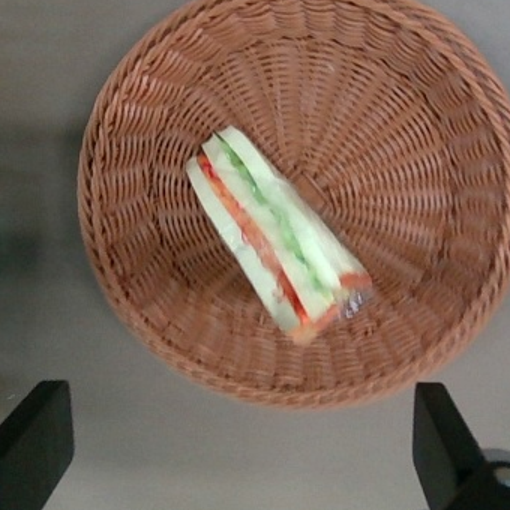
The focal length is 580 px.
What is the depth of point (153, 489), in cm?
50.7
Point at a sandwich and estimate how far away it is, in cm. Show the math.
Location: (276, 233)
Edge pixels: (237, 260), (306, 205)
Size in the image = √((306 - 237)² + (260 - 205)²) = 88 px
Physical size ≈ 5.3 cm
Depth = focal length × physical size / size in the image = 580 × 5.3 / 88 = 34.9 cm
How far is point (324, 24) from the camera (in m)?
0.374
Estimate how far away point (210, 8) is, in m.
0.350
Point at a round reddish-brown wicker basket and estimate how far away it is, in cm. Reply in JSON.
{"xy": [437, 137], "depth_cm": 40.6}
